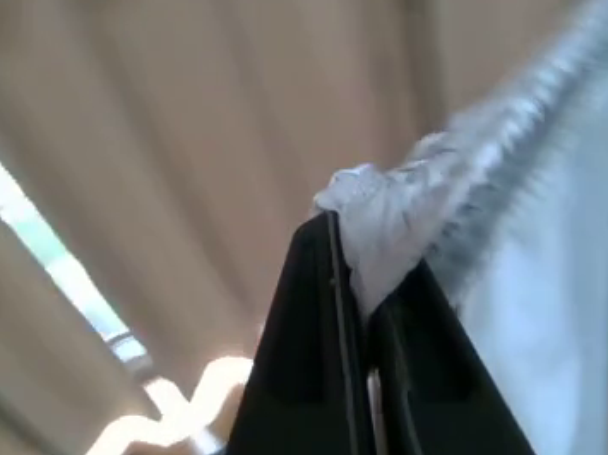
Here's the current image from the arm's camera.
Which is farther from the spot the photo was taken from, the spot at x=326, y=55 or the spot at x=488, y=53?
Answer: spot at x=488, y=53
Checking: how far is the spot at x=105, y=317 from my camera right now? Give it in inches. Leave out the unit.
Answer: 42.1
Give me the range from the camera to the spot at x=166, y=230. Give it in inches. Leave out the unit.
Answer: 40.7
